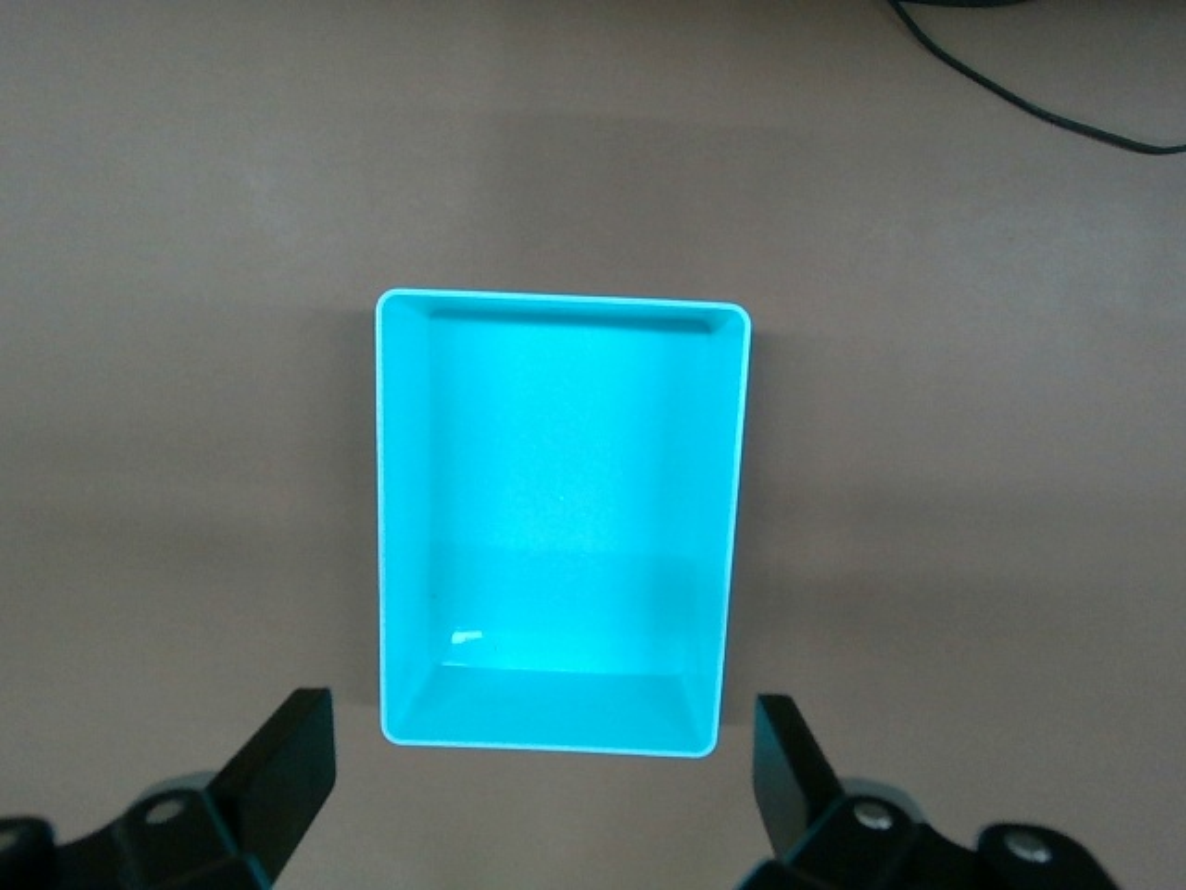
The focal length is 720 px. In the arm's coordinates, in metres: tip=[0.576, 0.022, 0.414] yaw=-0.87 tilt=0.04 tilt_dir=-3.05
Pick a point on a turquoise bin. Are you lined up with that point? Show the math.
Turquoise bin: pixel (558, 431)
Spot straight below the gripper: (590, 446)
Gap right in the picture: about -0.025 m
Gap up in the picture: about 0.012 m
Picture right, in the arm's axes = (cos(yaw), sin(yaw)) = (cos(-0.87), sin(-0.87)) = (0.645, -0.764)
Picture up, in the arm's axes = (-sin(yaw), cos(yaw)) = (0.764, 0.645)
Move = gap right * picture right + gap up * picture up = -0.025 * (0.645, -0.764) + 0.012 * (0.764, 0.645) = (-0.007, 0.027) m
Goal = tip + move = (0.576, 0.022) + (-0.007, 0.027) = (0.569, 0.049) m
Distance to move = sqrt((-0.007)^2 + 0.027^2) = 0.028 m
Lined up (within 0.02 m)? 0.028 >= 0.02, so no
